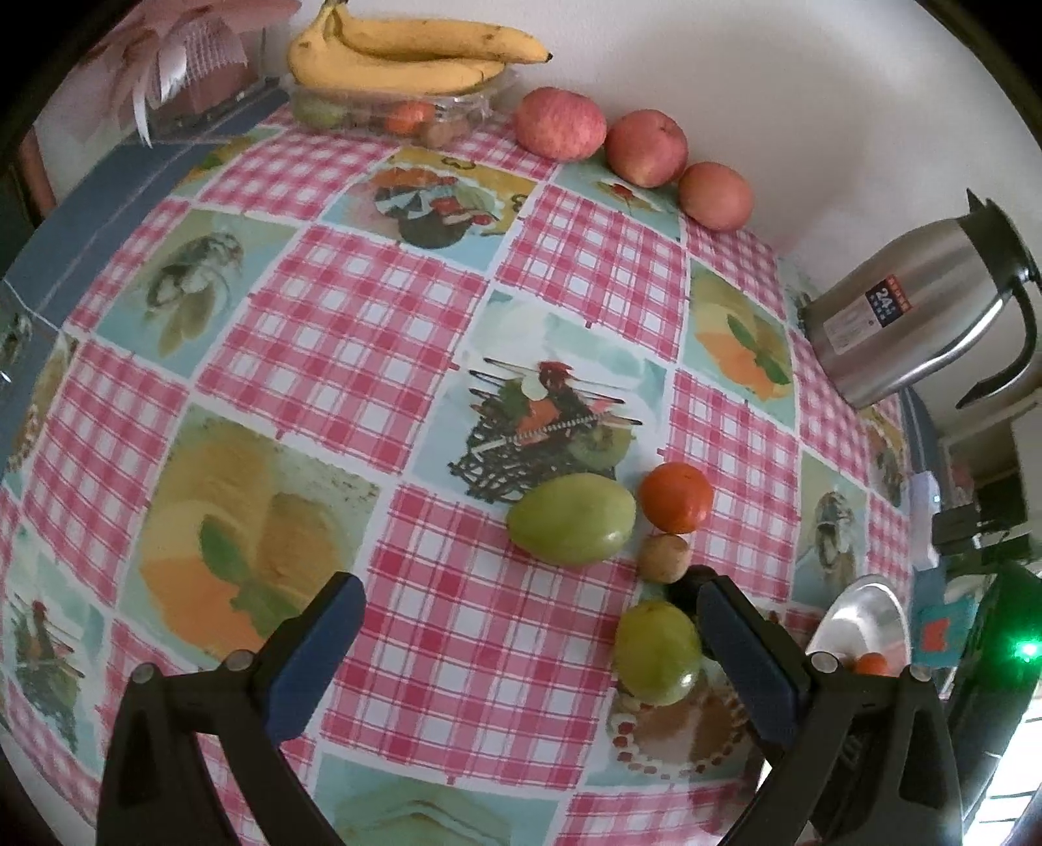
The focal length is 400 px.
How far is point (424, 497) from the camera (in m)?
0.17
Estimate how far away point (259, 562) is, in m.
0.14
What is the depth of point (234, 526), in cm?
14.0
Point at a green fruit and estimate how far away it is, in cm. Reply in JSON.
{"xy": [573, 521], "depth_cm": 15.1}
